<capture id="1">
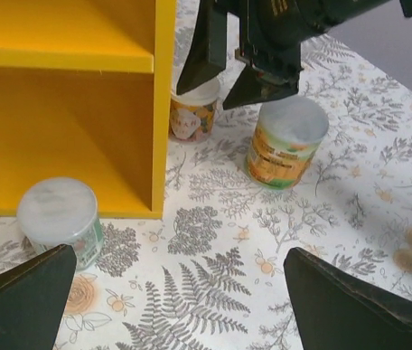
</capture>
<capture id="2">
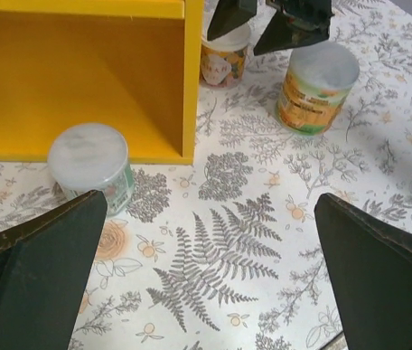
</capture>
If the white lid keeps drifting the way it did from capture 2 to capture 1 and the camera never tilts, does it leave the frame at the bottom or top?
bottom

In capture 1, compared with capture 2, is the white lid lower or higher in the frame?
lower

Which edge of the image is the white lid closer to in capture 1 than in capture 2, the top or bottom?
bottom

